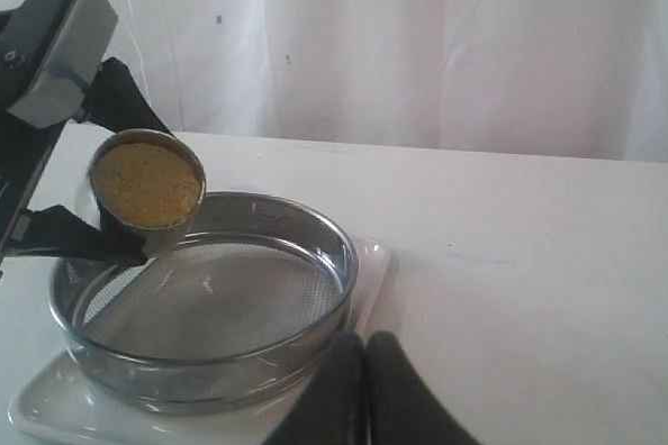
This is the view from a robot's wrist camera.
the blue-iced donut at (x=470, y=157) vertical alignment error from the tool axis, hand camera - No blue-iced donut in this image
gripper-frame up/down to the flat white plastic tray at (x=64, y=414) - 14.6 cm down
